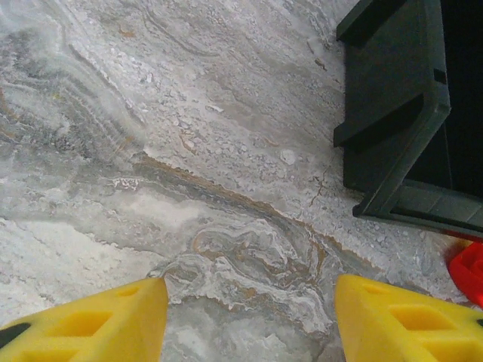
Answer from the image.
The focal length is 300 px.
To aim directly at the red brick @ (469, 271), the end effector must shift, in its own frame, down.
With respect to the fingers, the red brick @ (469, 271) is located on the right.
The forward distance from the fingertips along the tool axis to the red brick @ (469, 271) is 8.4 cm.
